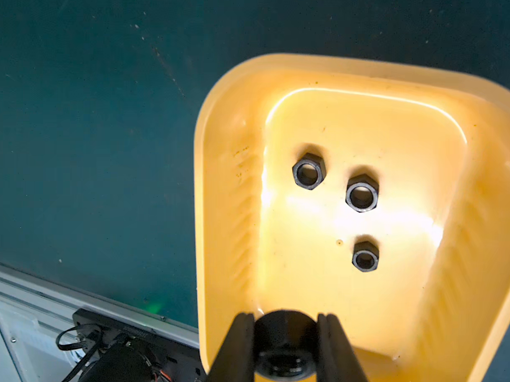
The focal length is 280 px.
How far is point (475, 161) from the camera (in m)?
0.163
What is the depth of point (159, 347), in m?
0.315
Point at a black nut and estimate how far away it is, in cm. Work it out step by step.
Position in the image: (285, 342)
Endpoints: (253, 346), (317, 346)
Apparent size = 317 − 253 = 64 px
Actual size ≈ 1.8 cm
Distance = focal length × actual size ÷ apparent size = 280 × 1.8 ÷ 64 = 7.9 cm
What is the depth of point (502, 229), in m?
0.136
